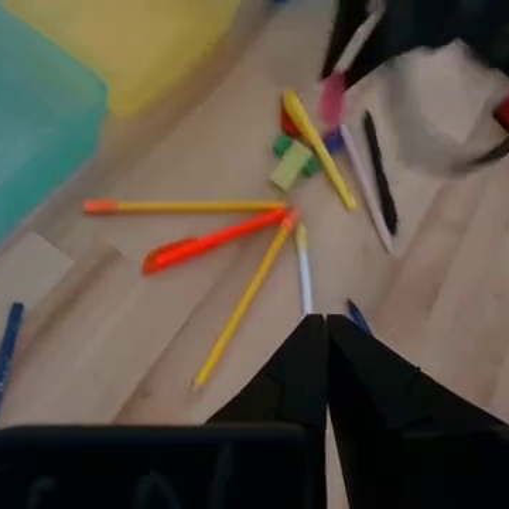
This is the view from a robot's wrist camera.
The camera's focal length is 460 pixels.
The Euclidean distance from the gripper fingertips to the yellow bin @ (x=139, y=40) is 17 inches.
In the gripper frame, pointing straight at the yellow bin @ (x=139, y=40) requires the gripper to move up.
